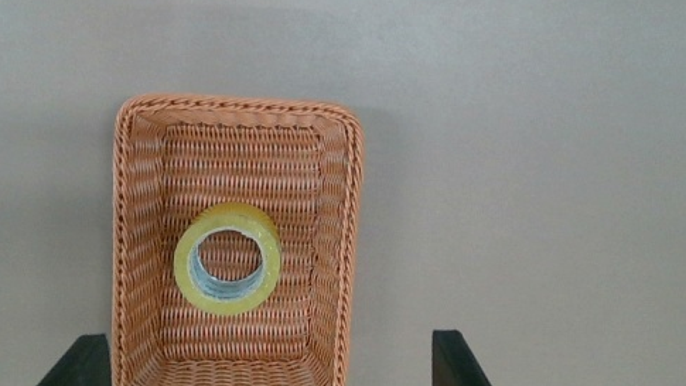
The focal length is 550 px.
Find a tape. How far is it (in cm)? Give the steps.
Position in the image: (187, 267)
Endpoints: (227, 202), (227, 316)
Apparent size = 316 - 202 = 114 px
Physical size ≈ 11.9 cm
Depth = focal length × physical size / apparent size = 550 × 11.9 / 114 = 57.4 cm
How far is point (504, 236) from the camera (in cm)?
61.7
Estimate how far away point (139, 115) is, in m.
0.55
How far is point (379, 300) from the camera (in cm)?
62.6
